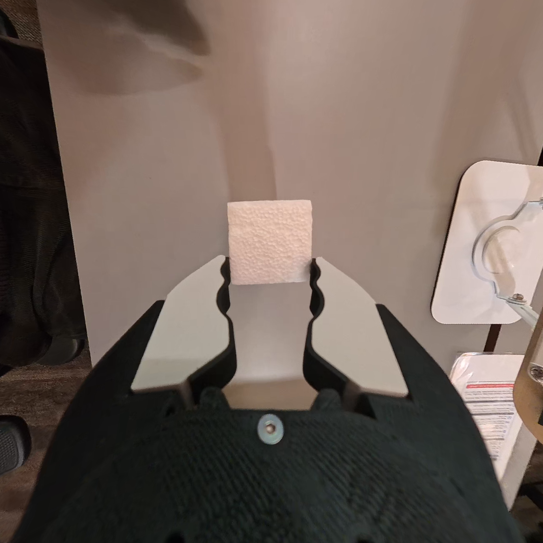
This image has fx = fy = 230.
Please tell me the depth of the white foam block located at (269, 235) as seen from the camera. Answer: around 13.1cm
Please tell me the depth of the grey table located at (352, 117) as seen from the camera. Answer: around 26.3cm
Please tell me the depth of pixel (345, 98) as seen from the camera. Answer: around 25.8cm
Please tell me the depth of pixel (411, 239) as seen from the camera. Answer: around 30.9cm
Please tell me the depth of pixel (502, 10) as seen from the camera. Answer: around 25.6cm
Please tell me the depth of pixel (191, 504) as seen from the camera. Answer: around 4.0cm
